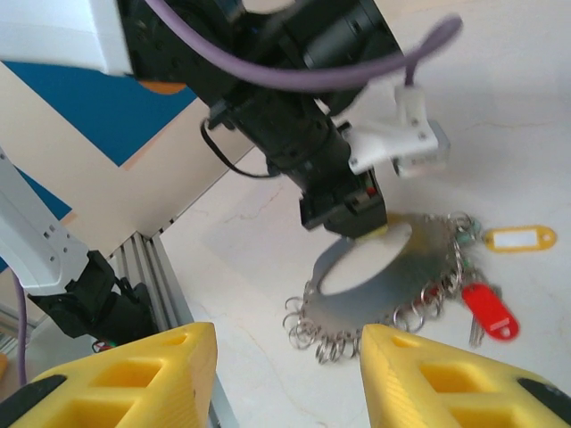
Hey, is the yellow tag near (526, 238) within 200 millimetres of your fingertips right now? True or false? False.
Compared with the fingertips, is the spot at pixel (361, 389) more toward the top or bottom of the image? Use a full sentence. The spot at pixel (361, 389) is nearer the bottom of the image than the fingertips.
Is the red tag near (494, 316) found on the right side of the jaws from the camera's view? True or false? True.
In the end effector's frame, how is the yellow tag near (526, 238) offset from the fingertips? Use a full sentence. You'd move 196 millimetres to the right, 74 millimetres down and 179 millimetres forward.
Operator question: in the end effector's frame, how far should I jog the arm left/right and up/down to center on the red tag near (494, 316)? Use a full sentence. It's 152 millimetres to the right and 110 millimetres down in the gripper's frame.
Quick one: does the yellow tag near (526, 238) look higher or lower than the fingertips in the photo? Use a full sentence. In the photo, the yellow tag near (526, 238) appears higher than the fingertips.
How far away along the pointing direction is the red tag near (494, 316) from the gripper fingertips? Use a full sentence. To be level with the red tag near (494, 316), the gripper must still advance 126 millimetres.
